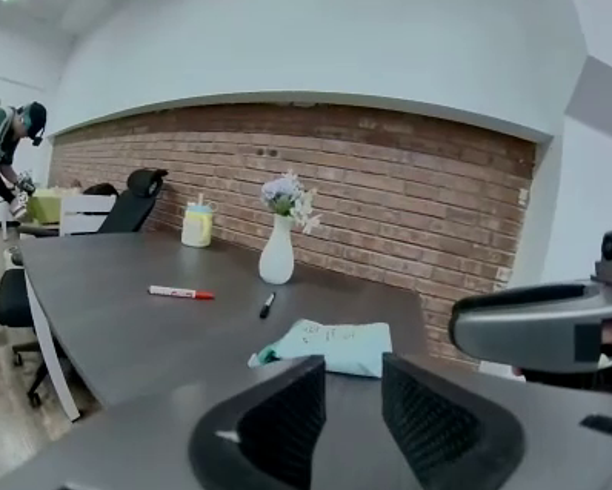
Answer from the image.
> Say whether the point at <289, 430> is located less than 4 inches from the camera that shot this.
yes
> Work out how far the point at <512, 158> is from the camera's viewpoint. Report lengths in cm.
roughly 62.4 centimetres
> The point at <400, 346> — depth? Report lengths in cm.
roughly 42.7 centimetres
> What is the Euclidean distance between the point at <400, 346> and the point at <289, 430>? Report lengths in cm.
roughly 43.8 centimetres
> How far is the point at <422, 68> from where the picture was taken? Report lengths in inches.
roughly 24.5 inches
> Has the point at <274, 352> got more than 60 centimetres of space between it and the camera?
no
